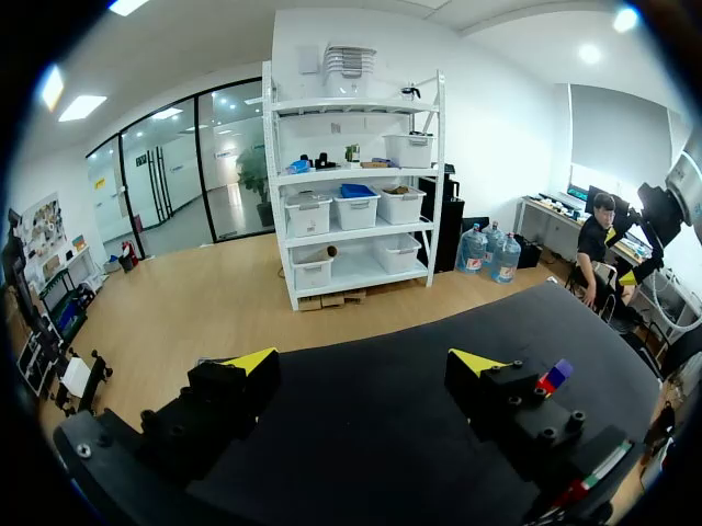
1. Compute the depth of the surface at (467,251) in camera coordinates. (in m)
1.925
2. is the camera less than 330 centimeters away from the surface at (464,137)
yes
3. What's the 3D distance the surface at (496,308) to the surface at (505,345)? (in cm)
14.4
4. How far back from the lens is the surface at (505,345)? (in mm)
453
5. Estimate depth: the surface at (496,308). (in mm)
571
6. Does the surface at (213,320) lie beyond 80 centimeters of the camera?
yes
